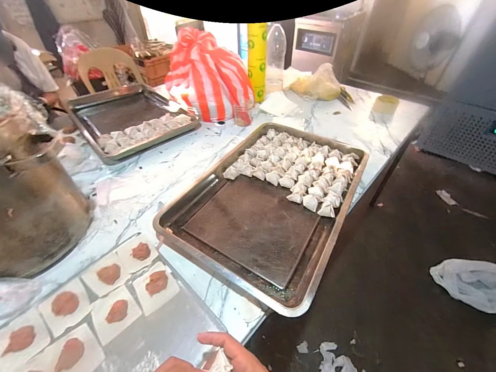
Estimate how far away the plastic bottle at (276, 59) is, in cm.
104.5
